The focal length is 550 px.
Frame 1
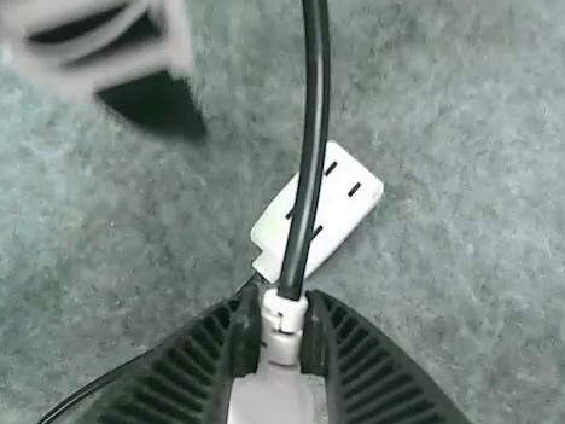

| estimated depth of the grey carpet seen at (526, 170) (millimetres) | 228 |
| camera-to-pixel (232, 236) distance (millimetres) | 229 |
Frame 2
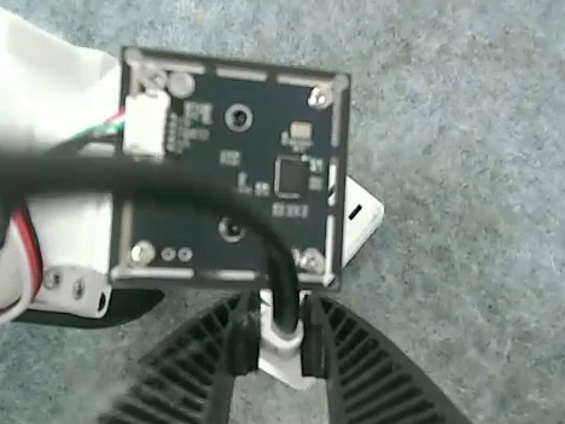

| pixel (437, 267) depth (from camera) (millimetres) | 222 |
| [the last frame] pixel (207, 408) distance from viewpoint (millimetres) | 93 |
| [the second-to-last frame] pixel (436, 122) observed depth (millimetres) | 233 |
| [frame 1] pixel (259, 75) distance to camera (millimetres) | 239 |
